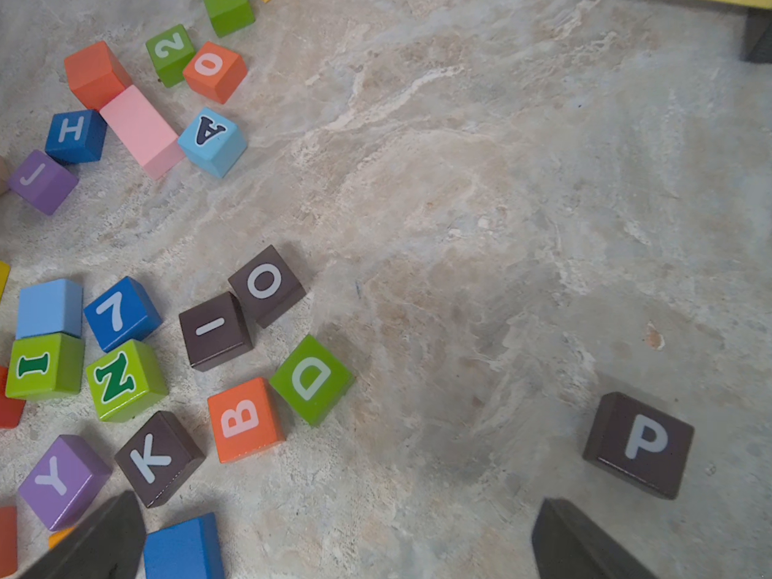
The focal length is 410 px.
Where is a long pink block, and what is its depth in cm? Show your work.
Pixel: (130, 114)
Opposite edges: (126, 146), (162, 117)
Size in pixels = √((162 - 126)² + (146 - 117)²) = 46 px
Physical size ≈ 2.9 cm
Depth = focal length · physical size / size in pixels = 410 · 2.9 / 46 = 25.8 cm
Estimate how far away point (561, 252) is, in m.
0.217
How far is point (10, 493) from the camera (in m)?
0.221
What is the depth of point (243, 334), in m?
0.216
